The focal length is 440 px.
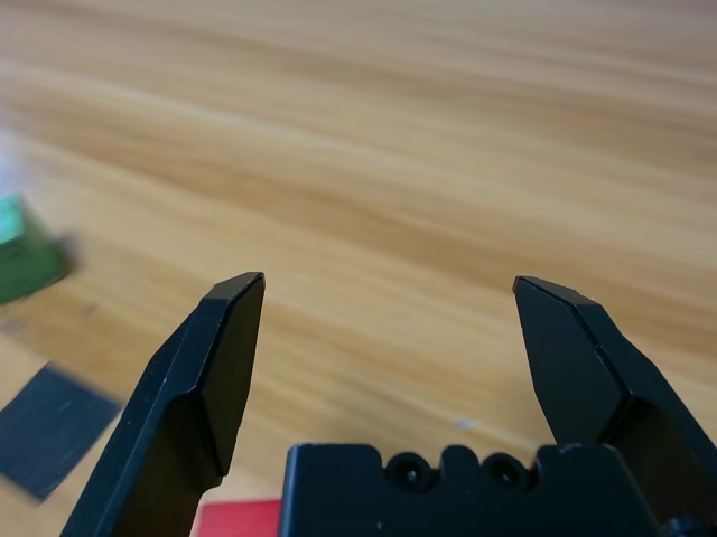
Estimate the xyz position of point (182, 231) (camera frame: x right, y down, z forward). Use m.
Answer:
(-0.115, -0.025, 0.300)

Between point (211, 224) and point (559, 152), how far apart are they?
0.261 meters

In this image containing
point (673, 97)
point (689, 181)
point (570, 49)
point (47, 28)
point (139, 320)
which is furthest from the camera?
point (47, 28)

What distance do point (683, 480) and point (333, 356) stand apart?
0.565 ft

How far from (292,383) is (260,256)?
0.303 ft

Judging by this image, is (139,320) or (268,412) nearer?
(268,412)

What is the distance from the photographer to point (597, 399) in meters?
0.085

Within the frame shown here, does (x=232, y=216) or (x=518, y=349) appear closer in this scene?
(x=518, y=349)

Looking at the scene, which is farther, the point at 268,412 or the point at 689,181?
the point at 689,181

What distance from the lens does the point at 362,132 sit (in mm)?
366

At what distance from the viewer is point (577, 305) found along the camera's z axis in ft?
0.318

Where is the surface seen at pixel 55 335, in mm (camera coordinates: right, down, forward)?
(-168, 38, 249)

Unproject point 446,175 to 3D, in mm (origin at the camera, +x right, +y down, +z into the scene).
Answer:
(69, -68, 322)

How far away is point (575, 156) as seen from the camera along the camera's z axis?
326 mm

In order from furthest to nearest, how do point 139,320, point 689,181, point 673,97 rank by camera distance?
point 673,97 > point 689,181 > point 139,320

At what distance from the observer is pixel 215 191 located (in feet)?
1.070

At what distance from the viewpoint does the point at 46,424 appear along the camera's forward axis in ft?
0.698

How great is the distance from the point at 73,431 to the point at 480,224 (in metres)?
0.254

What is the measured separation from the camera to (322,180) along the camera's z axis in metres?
0.328

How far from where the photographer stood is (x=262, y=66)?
0.460 meters

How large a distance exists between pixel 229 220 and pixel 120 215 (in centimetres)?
8.3

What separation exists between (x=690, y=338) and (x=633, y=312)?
0.027 meters

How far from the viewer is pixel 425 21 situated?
1.674ft
